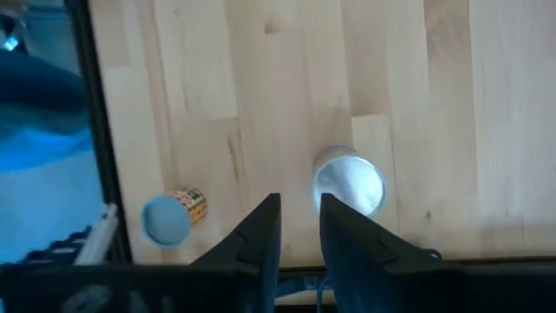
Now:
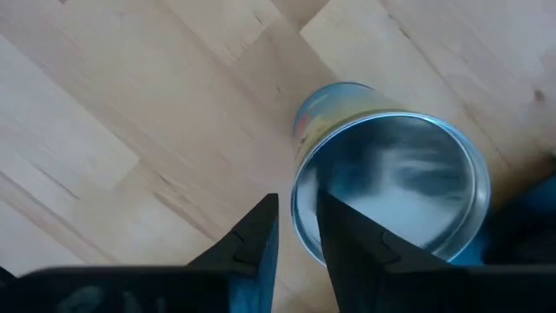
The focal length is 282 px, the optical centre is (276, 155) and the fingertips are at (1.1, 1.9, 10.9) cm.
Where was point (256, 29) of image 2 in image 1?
[334, 102]
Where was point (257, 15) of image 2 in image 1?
[339, 97]
